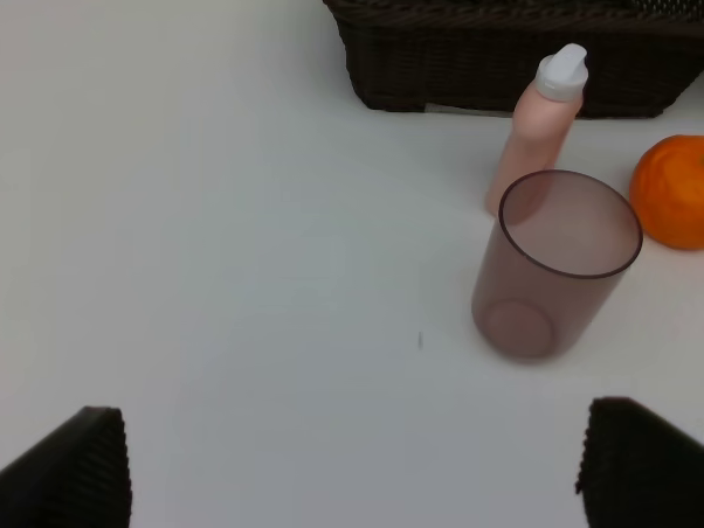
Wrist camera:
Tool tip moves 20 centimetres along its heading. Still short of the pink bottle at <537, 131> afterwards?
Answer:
yes
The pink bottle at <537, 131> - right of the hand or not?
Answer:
yes
